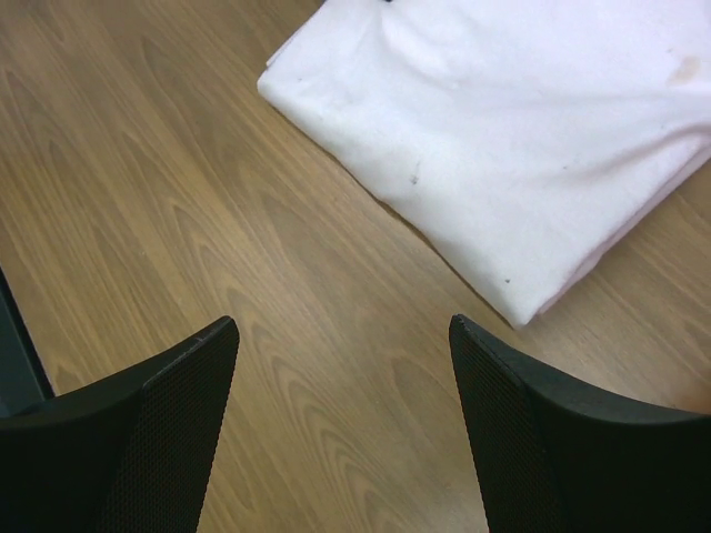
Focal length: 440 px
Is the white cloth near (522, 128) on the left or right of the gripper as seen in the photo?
right
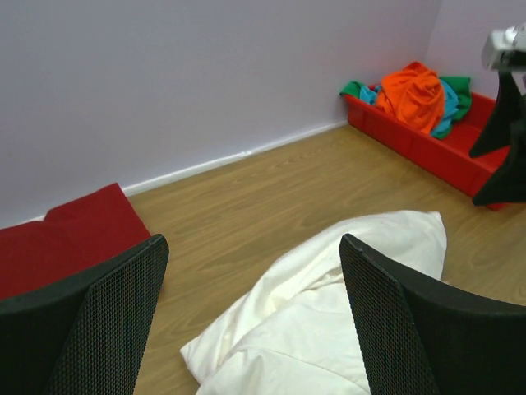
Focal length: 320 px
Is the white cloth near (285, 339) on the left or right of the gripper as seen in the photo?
right
